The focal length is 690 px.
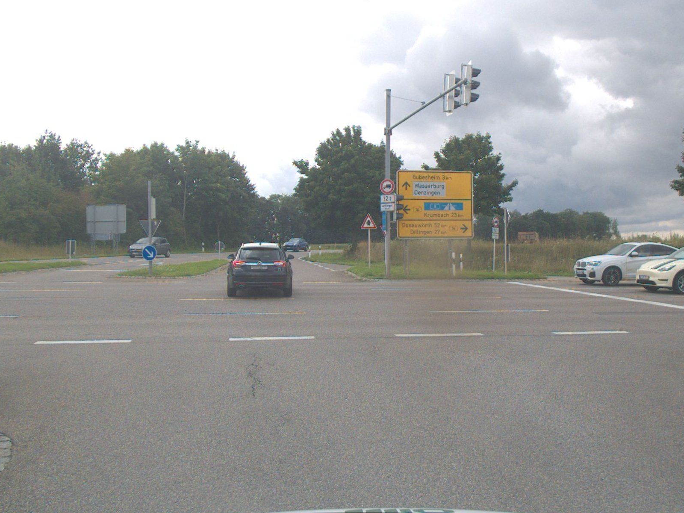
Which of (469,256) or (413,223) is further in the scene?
(469,256)

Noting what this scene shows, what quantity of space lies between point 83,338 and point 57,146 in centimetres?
6619

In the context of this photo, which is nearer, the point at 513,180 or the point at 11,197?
the point at 513,180

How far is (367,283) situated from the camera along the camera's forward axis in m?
25.0

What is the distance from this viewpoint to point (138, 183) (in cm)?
6392

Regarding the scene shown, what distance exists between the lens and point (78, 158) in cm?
7739

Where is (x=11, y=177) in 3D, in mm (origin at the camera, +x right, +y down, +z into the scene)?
(-26255, -6009, 55689)

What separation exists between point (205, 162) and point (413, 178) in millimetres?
53387

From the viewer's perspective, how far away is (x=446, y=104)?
22.5 m

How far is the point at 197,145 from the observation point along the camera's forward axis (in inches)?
3131

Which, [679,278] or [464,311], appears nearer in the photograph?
[464,311]

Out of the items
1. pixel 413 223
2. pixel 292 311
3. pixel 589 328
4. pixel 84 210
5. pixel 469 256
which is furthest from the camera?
pixel 84 210

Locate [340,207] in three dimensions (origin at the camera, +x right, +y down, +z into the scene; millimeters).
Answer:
(-75, -3895, 58374)

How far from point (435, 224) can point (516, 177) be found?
19916 mm

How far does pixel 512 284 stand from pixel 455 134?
2340cm

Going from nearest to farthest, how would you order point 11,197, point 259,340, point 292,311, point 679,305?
point 259,340, point 292,311, point 679,305, point 11,197

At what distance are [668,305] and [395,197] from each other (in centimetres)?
1316

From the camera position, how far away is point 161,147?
80.5 metres

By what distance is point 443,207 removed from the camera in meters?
30.0

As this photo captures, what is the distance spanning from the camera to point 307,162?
61202mm

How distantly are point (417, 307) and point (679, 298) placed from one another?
823cm

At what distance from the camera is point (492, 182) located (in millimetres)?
44967

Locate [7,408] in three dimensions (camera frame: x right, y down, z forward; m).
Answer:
(-3.16, 1.37, 6.64)
